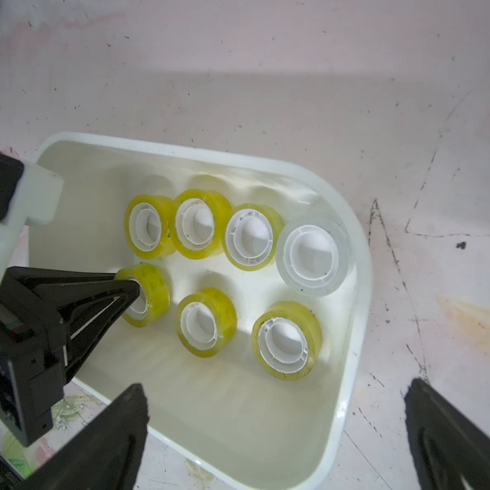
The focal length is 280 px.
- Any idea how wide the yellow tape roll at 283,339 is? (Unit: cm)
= 4.9
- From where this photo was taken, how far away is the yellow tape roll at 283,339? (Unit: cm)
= 20.2
